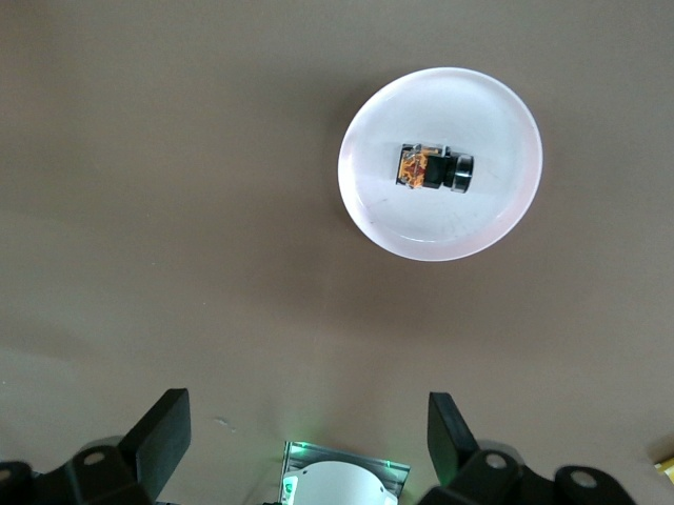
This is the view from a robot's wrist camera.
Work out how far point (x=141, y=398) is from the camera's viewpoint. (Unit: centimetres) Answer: 61.6 cm
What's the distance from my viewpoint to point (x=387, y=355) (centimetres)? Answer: 51.0 cm
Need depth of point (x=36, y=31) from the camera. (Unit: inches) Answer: 15.0 in
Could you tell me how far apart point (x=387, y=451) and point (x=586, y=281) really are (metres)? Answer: 0.366 m
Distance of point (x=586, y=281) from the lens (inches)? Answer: 16.8 in
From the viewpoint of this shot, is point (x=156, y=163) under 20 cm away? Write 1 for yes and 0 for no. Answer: 0
